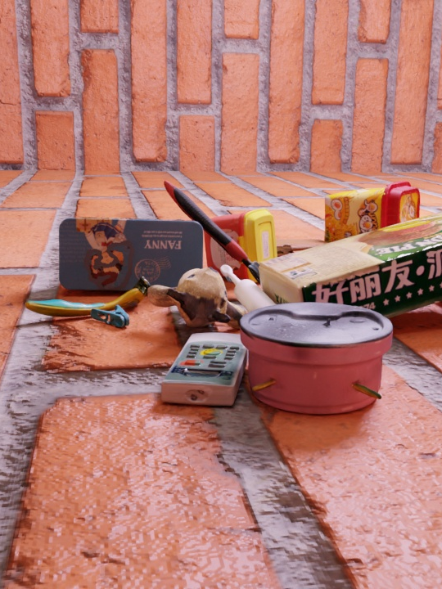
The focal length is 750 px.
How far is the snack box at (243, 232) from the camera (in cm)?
97.8
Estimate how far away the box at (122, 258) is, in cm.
90.0
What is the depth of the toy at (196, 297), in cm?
76.2
